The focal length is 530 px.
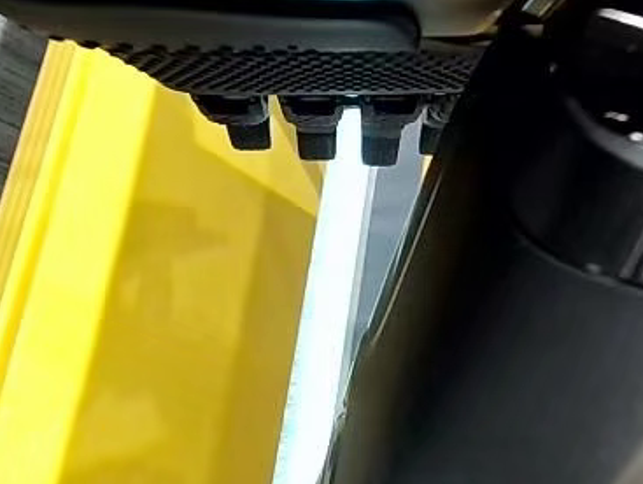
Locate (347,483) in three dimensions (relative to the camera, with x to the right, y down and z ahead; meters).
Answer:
(0.004, 0.034, 0.078)

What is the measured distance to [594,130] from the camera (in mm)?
49

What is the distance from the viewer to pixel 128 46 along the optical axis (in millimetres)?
74

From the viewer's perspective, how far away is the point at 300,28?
6.3 cm

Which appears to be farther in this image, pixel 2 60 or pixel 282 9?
pixel 2 60

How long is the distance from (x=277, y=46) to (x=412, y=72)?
2.4 centimetres

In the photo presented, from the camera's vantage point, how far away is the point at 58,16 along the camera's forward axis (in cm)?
6.2

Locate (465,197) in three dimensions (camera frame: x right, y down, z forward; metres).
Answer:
(0.016, -0.005, 0.058)

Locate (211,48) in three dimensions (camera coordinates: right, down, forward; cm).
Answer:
(-1.6, -2.8, 7.4)

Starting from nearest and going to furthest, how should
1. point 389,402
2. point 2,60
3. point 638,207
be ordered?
point 638,207
point 389,402
point 2,60

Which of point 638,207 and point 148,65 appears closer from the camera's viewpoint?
point 638,207

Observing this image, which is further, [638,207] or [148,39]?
[148,39]

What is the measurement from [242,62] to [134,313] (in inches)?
20.62

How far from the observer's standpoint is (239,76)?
0.298ft

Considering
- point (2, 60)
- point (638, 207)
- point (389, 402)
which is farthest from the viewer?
point (2, 60)

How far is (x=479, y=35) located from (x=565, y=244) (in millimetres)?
28

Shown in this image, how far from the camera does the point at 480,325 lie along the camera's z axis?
5.8 centimetres

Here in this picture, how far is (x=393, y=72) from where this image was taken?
0.276 ft

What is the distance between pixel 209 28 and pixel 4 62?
0.736 metres

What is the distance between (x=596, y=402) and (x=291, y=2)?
2.19 inches

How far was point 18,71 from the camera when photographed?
0.678m

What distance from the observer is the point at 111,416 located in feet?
1.760

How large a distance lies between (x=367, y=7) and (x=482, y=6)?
0.041 feet
